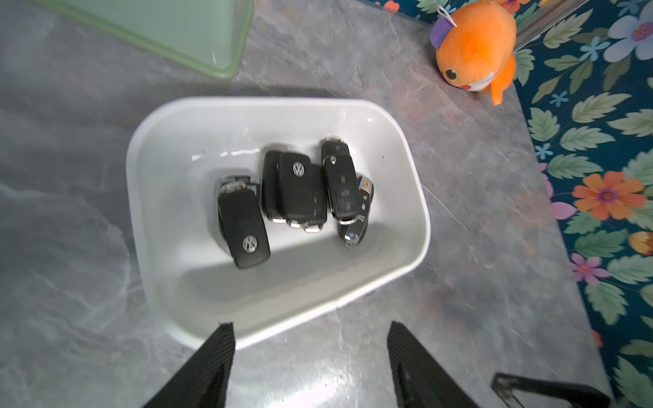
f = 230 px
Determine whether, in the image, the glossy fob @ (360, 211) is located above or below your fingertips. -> In the image, the glossy fob @ (360, 211) is above the fingertips.
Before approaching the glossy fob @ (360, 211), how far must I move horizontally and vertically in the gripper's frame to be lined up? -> Go 0.049m right and 0.032m down.
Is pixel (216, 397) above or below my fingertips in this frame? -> In the frame, pixel (216, 397) is below the fingertips.
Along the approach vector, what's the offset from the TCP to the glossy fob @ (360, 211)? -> Roughly 0.160m ahead of the tips.
